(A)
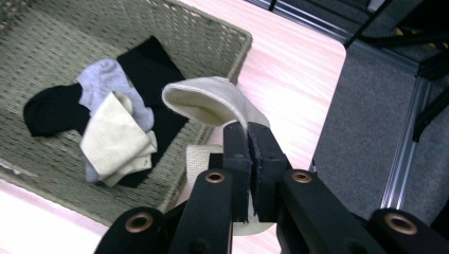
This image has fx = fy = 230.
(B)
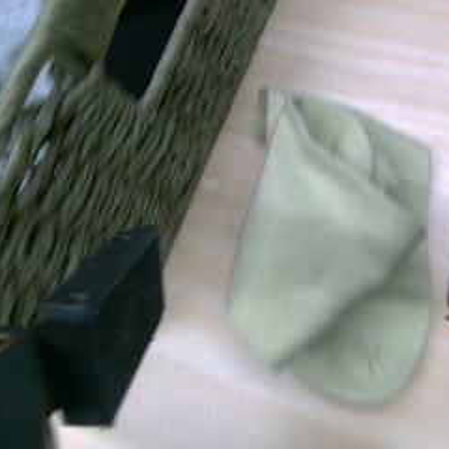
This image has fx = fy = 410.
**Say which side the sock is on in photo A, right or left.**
left

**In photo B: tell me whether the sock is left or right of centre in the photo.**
right

